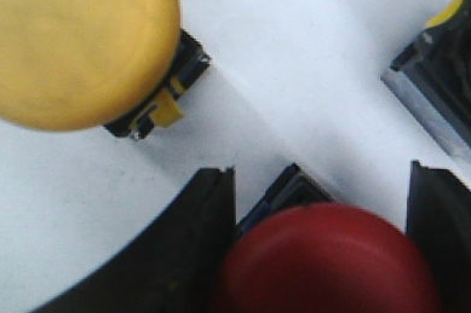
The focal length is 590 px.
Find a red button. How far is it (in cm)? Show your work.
Pixel: (323, 293)
Endpoints: (213, 295), (437, 295)
Apparent size = 437 − 213 = 224 px
True size ≈ 3.8 cm
Depth = focal length × true size / apparent size = 590 × 3.8 / 224 = 10.0 cm
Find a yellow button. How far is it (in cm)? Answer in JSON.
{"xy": [57, 15], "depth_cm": 9.6}
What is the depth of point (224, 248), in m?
0.120
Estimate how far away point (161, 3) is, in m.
0.099
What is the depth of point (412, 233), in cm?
12.7
